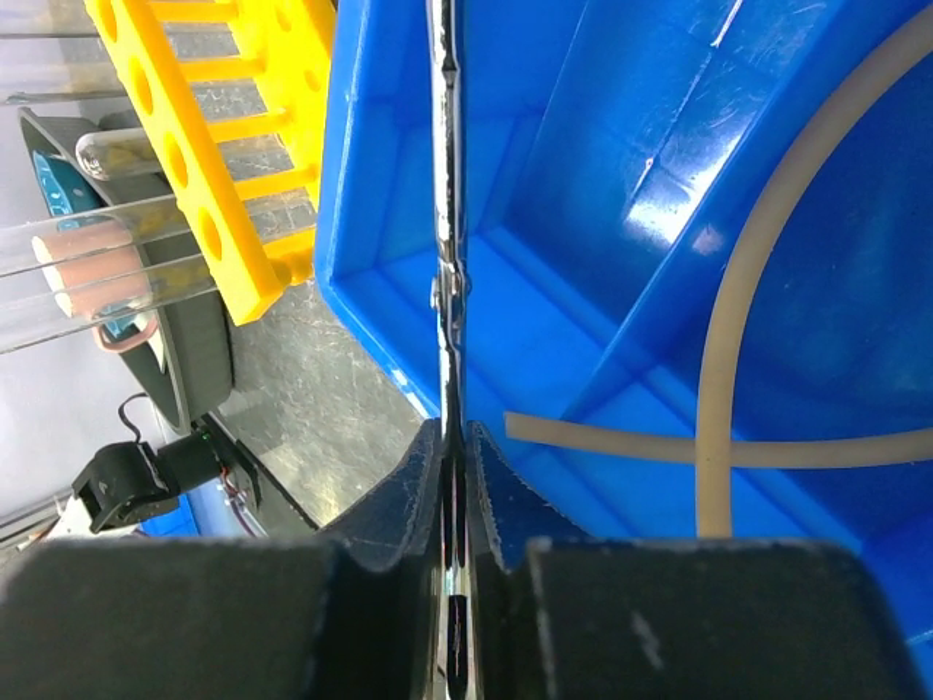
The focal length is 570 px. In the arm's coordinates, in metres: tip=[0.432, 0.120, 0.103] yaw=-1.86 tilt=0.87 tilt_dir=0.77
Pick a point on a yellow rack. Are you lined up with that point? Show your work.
Yellow rack: pixel (283, 37)
Where the gripper would land if lowered vertically: (543, 380)
Offset right in the picture: about -0.194 m
Offset up in the picture: about 0.097 m
Picture right, in the arm's axes = (cos(yaw), sin(yaw)) = (cos(-1.86), sin(-1.86)) = (-0.285, -0.958)
Picture up, in the arm's axes = (-sin(yaw), cos(yaw)) = (0.958, -0.285)
Move = offset right * picture right + offset up * picture up = -0.194 * (-0.285, -0.958) + 0.097 * (0.958, -0.285) = (0.148, 0.158) m
Target = tip + move = (0.432, 0.120) + (0.148, 0.158) = (0.580, 0.278) m
Length of the move = sqrt(0.148^2 + 0.158^2) = 0.216 m
Lined up (within 0.02 m)? 0.216 >= 0.02, so no
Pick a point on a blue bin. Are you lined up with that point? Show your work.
Blue bin: pixel (630, 124)
Where the gripper would land if lowered vertically: (543, 380)
Offset right in the picture: about -0.010 m (as if seen from straight overhead; perspective puts the point's pixel right of the landing spot)
Offset up in the picture: about 0.068 m
Picture right, in the arm's axes = (cos(yaw), sin(yaw)) = (cos(-1.86), sin(-1.86)) = (-0.285, -0.958)
Picture up, in the arm's axes = (-sin(yaw), cos(yaw)) = (0.958, -0.285)
Move = offset right * picture right + offset up * picture up = -0.010 * (-0.285, -0.958) + 0.068 * (0.958, -0.285) = (0.068, -0.010) m
Target = tip + move = (0.432, 0.120) + (0.068, -0.010) = (0.500, 0.110) m
Length of the move = sqrt(0.068^2 + (-0.010)^2) = 0.069 m
Lined up (within 0.02 m)? 0.069 >= 0.02, so no
